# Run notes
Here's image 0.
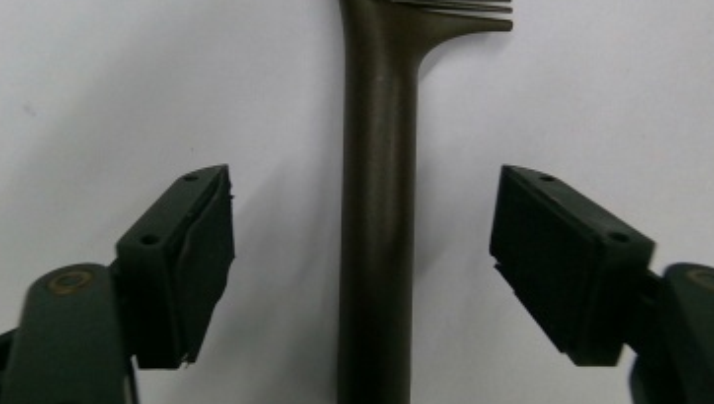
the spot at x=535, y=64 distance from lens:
12.5 cm
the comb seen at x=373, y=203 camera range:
10.6 cm
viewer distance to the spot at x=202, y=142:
11.6 cm
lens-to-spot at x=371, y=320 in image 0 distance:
10.6 cm
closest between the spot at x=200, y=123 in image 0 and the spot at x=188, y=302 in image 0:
the spot at x=188, y=302 in image 0
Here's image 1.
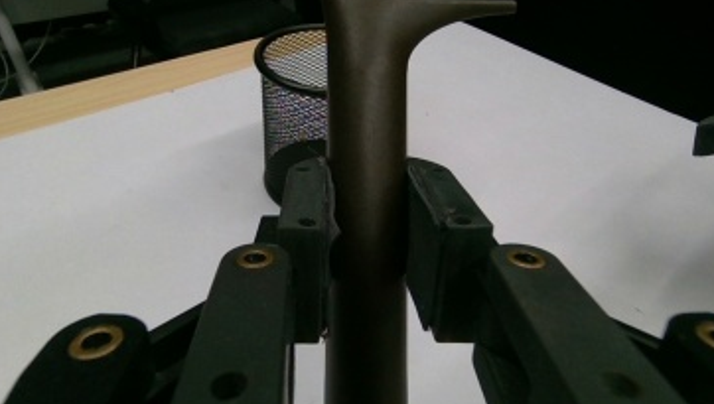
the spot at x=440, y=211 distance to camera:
8.3 cm
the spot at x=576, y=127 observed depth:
41.2 cm
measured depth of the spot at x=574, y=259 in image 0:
7.5 cm
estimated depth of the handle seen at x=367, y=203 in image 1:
9.5 cm
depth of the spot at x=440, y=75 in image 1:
45.8 cm
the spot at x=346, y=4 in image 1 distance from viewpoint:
9.2 cm
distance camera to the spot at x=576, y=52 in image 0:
12.6 cm
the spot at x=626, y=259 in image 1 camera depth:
29.6 cm
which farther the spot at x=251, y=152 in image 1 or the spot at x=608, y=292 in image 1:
the spot at x=251, y=152 in image 1
